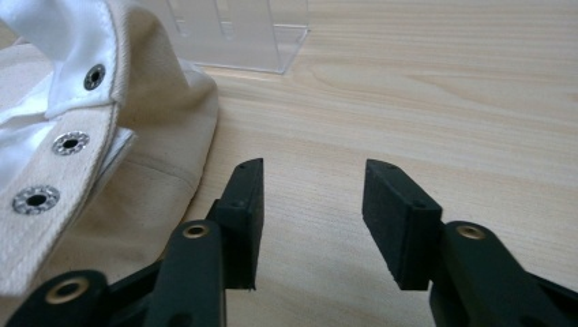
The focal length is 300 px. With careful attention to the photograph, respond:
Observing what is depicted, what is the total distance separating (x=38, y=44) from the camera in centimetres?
9.8

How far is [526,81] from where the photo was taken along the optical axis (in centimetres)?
17.9

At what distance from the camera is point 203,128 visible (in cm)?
17.4

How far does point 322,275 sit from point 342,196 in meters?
0.041

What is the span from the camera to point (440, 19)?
0.232 metres

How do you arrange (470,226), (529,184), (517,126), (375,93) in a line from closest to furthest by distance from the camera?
(470,226)
(529,184)
(517,126)
(375,93)

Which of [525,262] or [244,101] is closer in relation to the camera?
[525,262]

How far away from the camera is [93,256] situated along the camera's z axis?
0.341ft

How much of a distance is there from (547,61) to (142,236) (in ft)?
0.834

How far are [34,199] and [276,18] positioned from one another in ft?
0.778

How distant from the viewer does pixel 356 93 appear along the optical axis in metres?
0.195

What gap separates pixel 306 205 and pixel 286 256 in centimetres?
2.8

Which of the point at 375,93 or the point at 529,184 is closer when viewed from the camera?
the point at 529,184

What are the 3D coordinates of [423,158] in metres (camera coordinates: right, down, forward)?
(0.071, -0.002, 0.156)

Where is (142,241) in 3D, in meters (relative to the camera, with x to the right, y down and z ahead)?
(-0.063, 0.034, 0.128)

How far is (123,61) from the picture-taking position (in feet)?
0.313

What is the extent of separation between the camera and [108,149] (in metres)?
0.090

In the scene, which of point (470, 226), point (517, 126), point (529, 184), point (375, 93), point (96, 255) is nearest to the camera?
point (470, 226)

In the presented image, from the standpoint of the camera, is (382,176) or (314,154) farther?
(314,154)

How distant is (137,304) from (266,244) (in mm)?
83

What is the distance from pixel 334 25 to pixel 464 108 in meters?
0.131

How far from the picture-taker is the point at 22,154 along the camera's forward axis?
8.4cm

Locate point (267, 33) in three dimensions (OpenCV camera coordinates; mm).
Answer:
(-14, -86, 197)
